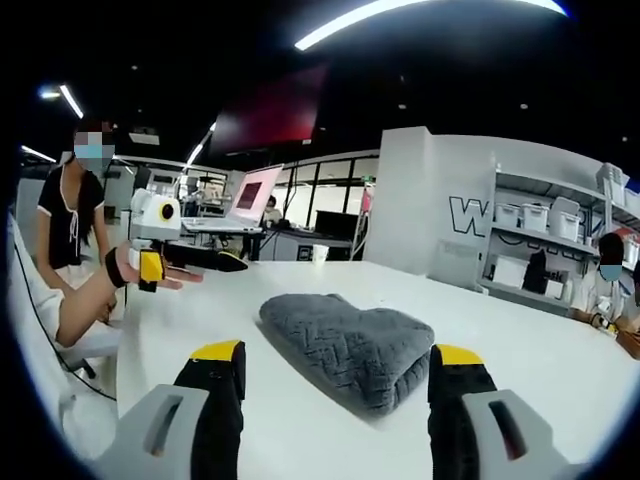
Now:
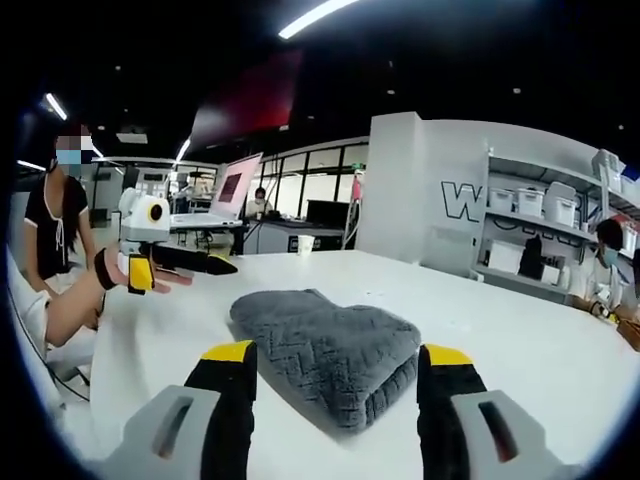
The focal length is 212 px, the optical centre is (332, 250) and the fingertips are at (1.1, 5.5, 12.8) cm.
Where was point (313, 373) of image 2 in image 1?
[348, 362]
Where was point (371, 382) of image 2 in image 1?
[399, 367]
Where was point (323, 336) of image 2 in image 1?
[354, 331]
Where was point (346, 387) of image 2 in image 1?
[379, 371]
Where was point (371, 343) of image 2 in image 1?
[395, 338]
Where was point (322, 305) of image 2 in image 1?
[346, 307]
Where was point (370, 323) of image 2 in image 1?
[391, 323]
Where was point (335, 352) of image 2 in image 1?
[367, 343]
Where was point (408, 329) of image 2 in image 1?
[424, 328]
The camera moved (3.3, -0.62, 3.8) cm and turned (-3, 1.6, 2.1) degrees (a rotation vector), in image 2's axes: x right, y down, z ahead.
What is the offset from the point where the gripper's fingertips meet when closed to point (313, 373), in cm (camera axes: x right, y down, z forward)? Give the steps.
Same point in image 1: (348, 362)
Lens distortion: too large to triangulate
Depth ≈ 17.4 cm
Right of the camera ≈ -1.8 cm
Down from the camera ≈ 11.6 cm
From the fingertips = (right, down, depth) - fingertips = (-1.8, 11.6, 17.4) - (1.1, 5.5, 12.8) = (-2.9, 6.1, 4.6) cm
Would closing now pinch that exact spot? no
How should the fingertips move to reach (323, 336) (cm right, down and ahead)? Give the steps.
Same point in image 1: (354, 331)
Lens distortion: too large to triangulate
Depth ≈ 21.0 cm
Right of the camera ≈ -1.0 cm
Down from the camera ≈ 9.1 cm
From the fingertips = (right, down, depth) - fingertips = (-1.0, 9.1, 21.0) - (1.1, 5.5, 12.8) = (-2.1, 3.6, 8.2) cm
Would closing now pinch that exact spot? no
